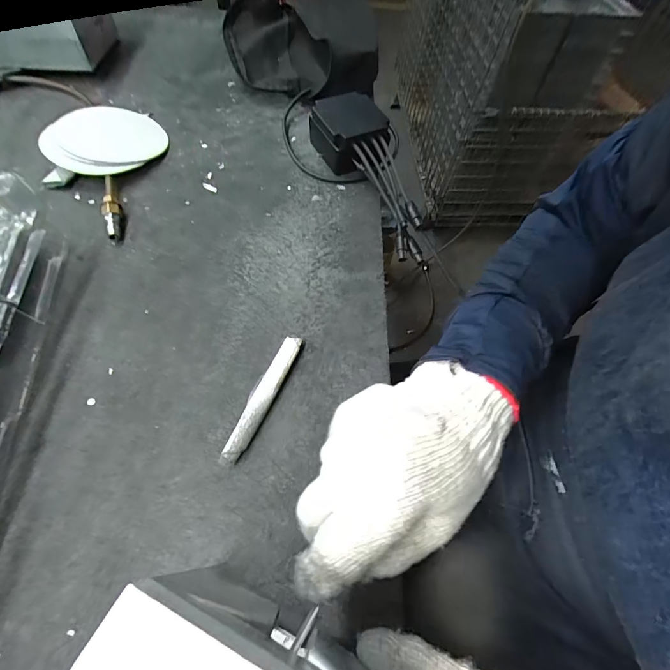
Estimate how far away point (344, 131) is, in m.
0.411
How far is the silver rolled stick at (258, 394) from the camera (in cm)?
30.1
